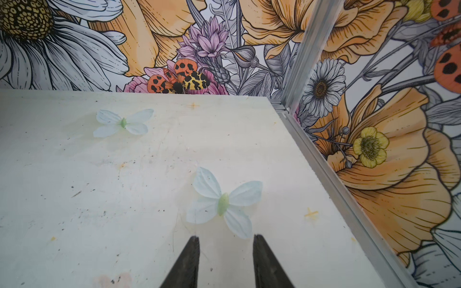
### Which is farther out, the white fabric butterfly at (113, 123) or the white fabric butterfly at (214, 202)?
white fabric butterfly at (113, 123)

